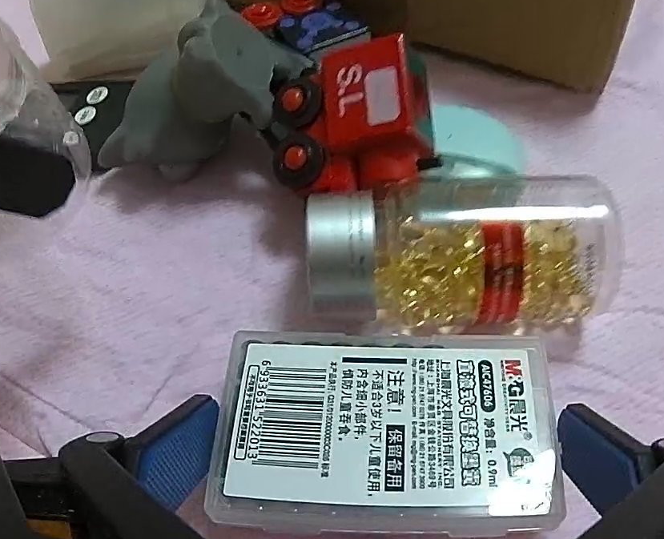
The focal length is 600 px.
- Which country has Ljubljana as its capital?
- Ljubljana is the capital of Slovenia.
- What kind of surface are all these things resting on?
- A pale pink cloth
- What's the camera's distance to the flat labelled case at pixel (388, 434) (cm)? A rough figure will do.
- about 13 cm
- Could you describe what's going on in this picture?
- A gripper's two dark fingers reach around a flat plastic case with a printed label and barcode. Behind it are a clear bottle of golden beads lying on its side, a toy vehicle and a grey animal-like figure. Part of a cardboard box shows at the back.
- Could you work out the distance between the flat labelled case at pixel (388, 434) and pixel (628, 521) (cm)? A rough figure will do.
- about 7 cm
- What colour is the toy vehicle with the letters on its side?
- Mostly red
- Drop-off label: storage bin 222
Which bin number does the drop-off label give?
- Bin 222
